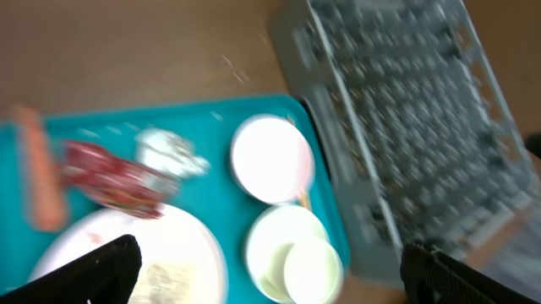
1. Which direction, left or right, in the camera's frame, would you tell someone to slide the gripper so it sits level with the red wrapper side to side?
left
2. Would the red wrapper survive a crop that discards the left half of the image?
no
